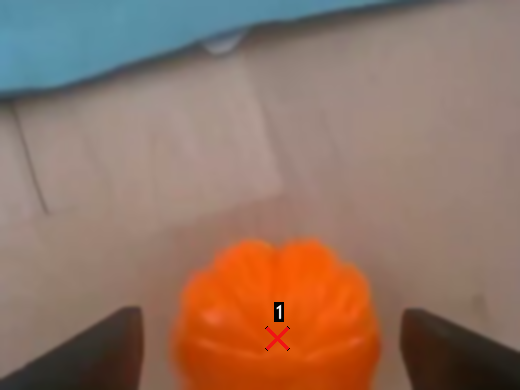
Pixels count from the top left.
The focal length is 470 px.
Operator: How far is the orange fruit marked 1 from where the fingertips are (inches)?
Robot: 0.4 inches
